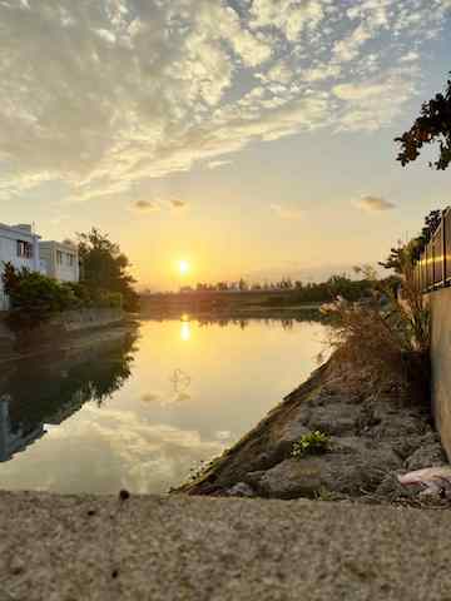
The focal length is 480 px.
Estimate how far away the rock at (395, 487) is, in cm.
391.0
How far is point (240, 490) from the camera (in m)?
4.789
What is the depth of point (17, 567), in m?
2.217
